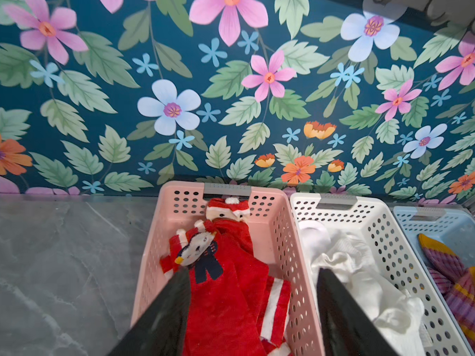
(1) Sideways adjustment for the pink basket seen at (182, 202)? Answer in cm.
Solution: Left by 12.6 cm.
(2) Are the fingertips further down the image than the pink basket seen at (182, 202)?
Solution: Yes.
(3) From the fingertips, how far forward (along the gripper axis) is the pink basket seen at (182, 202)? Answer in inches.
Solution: 9.7 in.
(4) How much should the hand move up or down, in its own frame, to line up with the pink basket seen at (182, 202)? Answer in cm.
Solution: Down by 16.4 cm.
